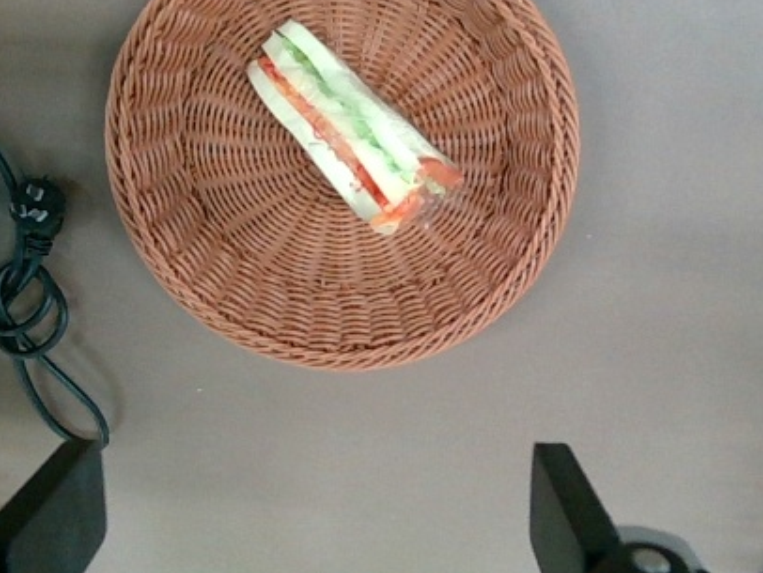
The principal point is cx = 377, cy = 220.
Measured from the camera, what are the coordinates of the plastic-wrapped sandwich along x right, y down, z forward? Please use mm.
(5, -25, 382)
